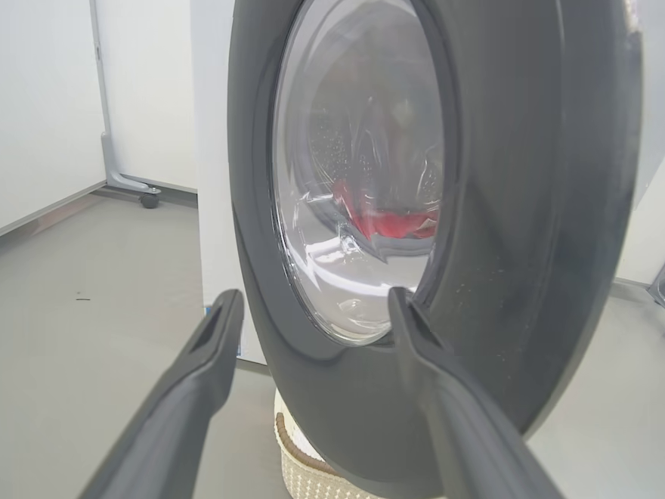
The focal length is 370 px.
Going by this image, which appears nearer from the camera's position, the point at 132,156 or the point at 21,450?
the point at 21,450

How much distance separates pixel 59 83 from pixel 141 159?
0.25 metres

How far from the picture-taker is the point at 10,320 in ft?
1.93

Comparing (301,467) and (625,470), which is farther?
(625,470)

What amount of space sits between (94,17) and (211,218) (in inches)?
27.26

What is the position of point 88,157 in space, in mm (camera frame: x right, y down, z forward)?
(-617, -232, 884)

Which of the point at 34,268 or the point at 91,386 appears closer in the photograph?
the point at 91,386

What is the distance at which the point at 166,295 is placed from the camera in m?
0.71

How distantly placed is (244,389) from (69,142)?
720 mm

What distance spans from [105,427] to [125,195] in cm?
69.7

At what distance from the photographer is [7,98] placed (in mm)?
658

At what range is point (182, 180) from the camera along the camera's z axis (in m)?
0.95

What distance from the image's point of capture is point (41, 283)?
672 mm

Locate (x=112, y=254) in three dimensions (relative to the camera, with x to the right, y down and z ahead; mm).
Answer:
(-482, 12, 784)

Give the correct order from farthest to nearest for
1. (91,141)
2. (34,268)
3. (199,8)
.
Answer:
(91,141), (34,268), (199,8)

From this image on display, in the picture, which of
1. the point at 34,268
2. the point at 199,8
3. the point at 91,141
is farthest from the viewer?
the point at 91,141

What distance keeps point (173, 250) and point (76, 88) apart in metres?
0.44

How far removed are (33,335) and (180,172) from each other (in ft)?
1.69

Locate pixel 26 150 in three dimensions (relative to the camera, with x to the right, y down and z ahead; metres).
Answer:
(-0.651, -0.209, 0.724)

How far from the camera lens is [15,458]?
41.9cm

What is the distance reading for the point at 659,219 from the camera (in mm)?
908

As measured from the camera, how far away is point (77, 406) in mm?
491

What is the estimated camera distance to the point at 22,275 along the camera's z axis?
67.8 cm
